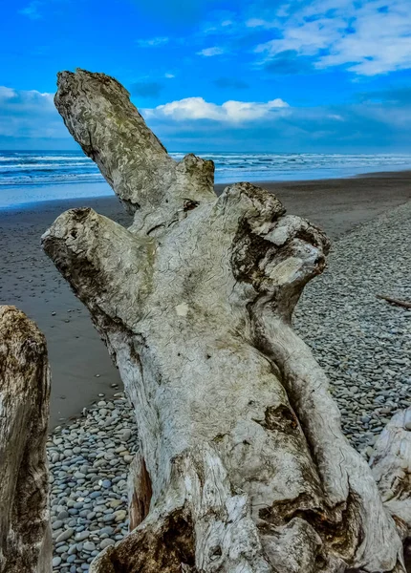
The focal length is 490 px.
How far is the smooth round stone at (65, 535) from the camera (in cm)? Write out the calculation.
Edges: (55, 541), (73, 529)
Real span ≈ 14.5 cm
Span in pixels = √((73 - 55)² + (541 - 529)²) = 22 px
Distance = focal length × real span / span in pixels = 490 × 14.5 / 22 = 323.0 cm
